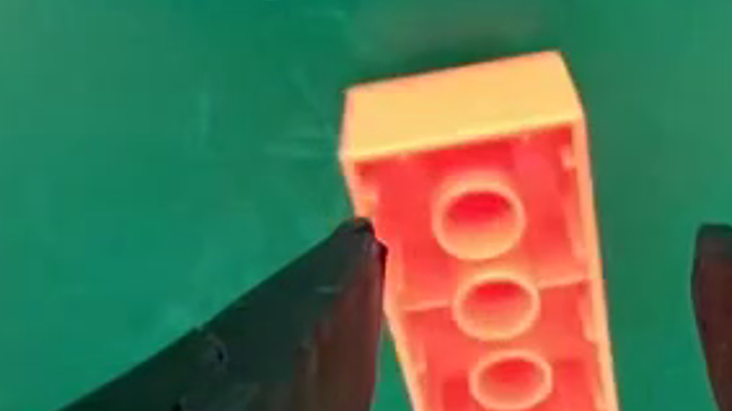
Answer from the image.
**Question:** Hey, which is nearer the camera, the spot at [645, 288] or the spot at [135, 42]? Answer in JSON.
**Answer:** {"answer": "spot at [135, 42]"}

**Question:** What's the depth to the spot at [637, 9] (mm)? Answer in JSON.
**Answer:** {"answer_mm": 118}

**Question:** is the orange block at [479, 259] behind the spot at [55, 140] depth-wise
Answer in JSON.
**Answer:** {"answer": false}

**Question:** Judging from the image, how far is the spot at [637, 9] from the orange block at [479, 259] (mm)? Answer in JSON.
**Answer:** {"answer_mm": 44}

